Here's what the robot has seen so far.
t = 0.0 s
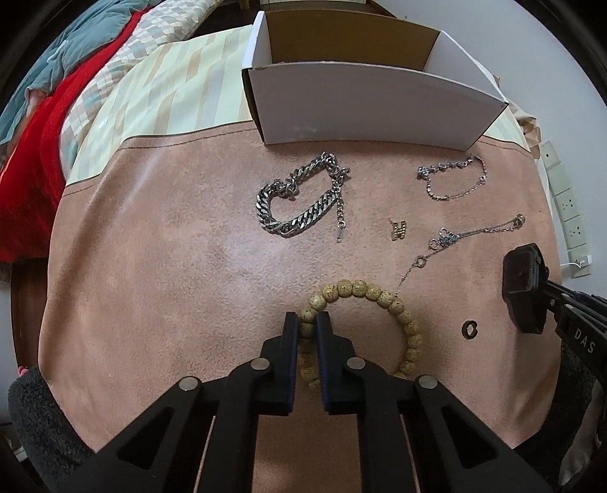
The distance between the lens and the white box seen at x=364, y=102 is 11.8 cm.
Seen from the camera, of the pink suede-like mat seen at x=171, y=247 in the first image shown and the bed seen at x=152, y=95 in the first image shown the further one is the bed.
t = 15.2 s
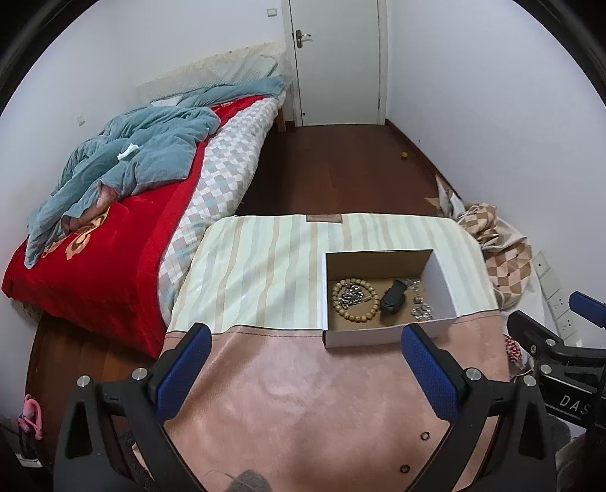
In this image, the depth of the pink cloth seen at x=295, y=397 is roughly 26.8 cm.
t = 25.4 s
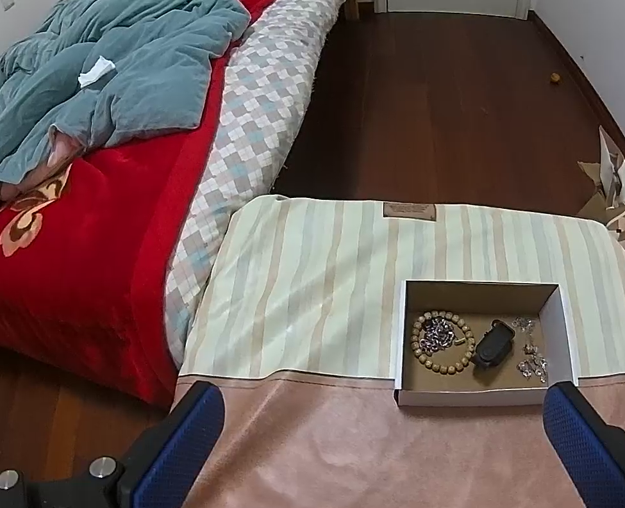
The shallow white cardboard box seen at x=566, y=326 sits 33.5 cm from the camera.
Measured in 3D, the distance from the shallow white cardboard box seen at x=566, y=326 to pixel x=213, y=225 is 47.8 cm.
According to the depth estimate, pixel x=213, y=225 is 56.5 cm from the camera.
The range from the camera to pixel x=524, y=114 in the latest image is 130.6 cm.
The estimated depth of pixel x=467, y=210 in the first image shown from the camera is 14.6 cm.
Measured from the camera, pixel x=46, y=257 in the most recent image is 55.4 cm away.
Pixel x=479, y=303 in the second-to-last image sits 32.3 cm from the camera.
